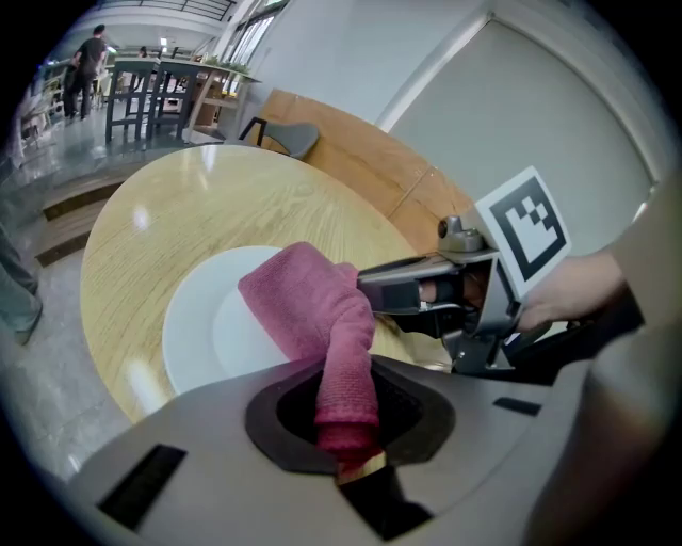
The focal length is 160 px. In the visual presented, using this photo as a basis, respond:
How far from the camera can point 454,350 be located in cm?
11.4

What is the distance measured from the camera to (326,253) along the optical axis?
0.208 m

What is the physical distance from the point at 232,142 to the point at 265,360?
1406mm

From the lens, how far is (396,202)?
2.778ft

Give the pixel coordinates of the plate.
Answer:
(196,331)

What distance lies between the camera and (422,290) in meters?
0.106

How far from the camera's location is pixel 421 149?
81.9 cm

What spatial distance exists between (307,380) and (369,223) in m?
0.357

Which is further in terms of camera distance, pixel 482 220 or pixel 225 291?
pixel 225 291

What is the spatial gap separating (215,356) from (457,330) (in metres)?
0.181

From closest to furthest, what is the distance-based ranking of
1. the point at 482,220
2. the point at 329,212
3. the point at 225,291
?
the point at 482,220 → the point at 225,291 → the point at 329,212

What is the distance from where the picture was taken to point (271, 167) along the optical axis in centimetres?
27.8

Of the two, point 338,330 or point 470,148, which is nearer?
point 338,330

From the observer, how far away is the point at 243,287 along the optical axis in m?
0.114

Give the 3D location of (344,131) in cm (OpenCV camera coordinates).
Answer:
(1.0, -90.7, 83.0)

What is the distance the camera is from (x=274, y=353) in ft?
0.373

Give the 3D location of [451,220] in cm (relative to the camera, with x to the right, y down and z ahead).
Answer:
(9.8, -4.8, 12.6)

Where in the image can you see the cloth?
(310, 303)

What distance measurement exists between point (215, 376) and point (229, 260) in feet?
0.287
